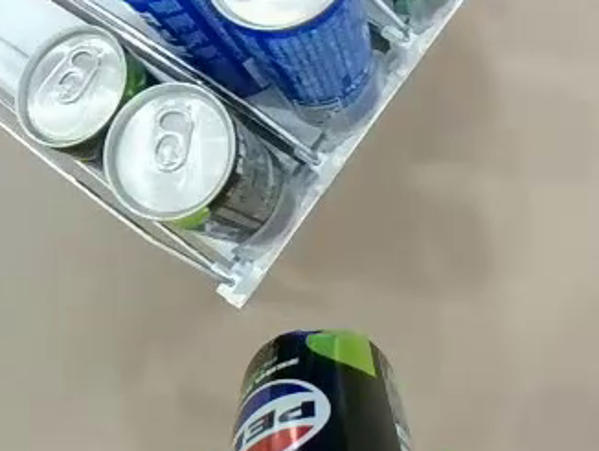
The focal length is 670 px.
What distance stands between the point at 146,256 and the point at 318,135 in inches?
4.76

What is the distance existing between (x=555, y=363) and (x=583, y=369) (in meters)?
0.016

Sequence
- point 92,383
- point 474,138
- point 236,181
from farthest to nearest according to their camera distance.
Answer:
point 92,383, point 474,138, point 236,181

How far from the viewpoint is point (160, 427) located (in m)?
0.363

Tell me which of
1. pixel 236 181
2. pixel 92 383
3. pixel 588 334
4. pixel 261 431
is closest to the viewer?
pixel 261 431

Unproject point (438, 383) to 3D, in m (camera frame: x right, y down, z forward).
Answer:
(0.073, 0.083, 0.335)

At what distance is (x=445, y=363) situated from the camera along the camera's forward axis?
13.21 inches

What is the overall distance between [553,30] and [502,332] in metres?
0.171

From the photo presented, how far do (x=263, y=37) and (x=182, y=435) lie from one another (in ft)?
0.766

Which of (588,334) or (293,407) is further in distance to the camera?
(588,334)

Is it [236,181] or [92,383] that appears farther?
[92,383]

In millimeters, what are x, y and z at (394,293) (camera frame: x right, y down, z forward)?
(50, 36, 345)

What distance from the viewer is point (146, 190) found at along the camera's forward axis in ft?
0.799

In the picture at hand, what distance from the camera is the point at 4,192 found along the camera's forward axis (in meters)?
0.400

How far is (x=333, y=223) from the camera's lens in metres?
0.356

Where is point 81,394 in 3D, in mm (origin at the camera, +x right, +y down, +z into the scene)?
(-132, 100, 375)

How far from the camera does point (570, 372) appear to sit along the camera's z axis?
322 mm

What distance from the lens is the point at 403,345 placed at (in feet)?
1.119

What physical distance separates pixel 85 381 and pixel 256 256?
0.133 metres

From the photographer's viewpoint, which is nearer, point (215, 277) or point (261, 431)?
point (261, 431)

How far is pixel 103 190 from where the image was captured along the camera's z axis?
379 mm

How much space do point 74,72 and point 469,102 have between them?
20.6 centimetres

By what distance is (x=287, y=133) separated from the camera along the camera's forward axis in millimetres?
342
